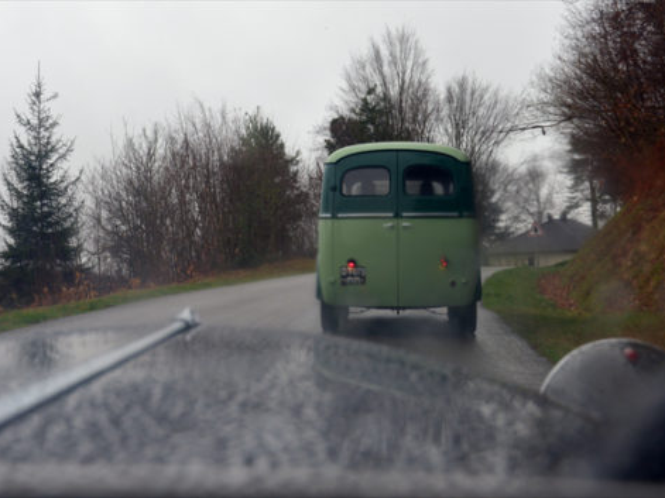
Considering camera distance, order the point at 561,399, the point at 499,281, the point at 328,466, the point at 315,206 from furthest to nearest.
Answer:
1. the point at 315,206
2. the point at 499,281
3. the point at 561,399
4. the point at 328,466

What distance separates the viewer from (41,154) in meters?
29.8

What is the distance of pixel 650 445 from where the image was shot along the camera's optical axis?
4.53ft

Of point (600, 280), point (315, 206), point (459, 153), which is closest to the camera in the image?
point (459, 153)

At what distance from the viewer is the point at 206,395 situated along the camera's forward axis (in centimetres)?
147

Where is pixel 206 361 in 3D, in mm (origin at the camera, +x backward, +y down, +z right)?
(-1778, 293, -326)

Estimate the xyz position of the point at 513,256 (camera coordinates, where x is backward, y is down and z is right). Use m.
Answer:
(-69.97, 0.71, 18.20)

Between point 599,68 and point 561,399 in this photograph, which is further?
point 599,68

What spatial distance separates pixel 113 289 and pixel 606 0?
19.7m

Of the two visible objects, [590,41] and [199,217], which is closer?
[590,41]

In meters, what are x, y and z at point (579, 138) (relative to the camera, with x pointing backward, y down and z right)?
(-25.13, -3.98, 8.92)

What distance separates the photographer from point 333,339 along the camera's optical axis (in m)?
2.26

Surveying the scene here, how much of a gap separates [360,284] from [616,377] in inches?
286

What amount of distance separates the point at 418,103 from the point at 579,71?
2445 cm

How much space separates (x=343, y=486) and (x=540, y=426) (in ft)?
1.70

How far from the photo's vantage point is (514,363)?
7346 millimetres

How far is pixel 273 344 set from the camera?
2058mm

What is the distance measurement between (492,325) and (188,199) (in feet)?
88.2

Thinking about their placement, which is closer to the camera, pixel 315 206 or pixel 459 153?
pixel 459 153

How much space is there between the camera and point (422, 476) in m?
1.17

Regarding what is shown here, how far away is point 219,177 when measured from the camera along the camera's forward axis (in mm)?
37000

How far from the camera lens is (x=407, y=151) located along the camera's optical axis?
9.79 meters

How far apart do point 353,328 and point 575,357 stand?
8.53 metres
